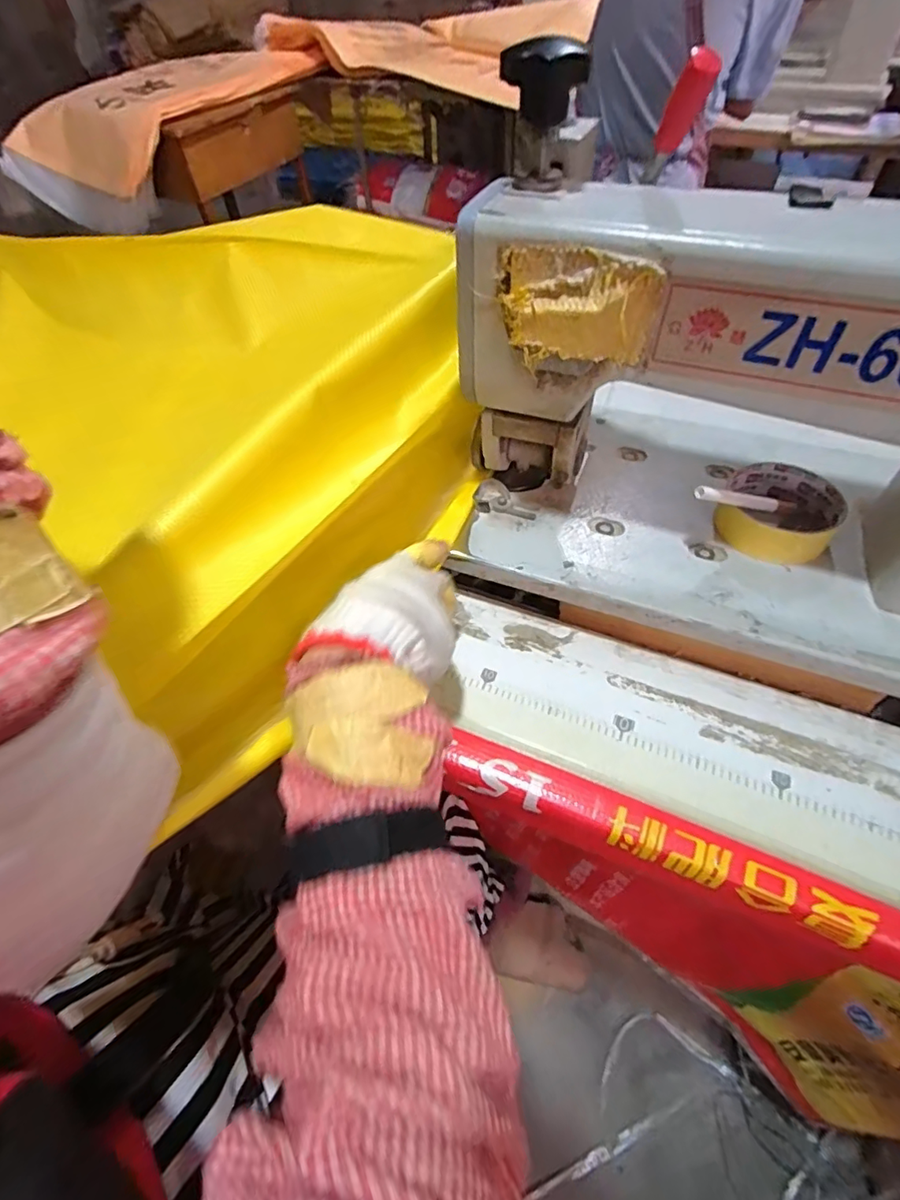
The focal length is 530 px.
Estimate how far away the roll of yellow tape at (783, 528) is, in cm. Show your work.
Opposite edges: (713, 513), (846, 513)
Physical size ≈ 10.0 cm
Size in the image = 846 − 713 = 133 px
Distance = focal length × physical size ÷ size in the image = 530 × 10.0 ÷ 133 = 39.8 cm
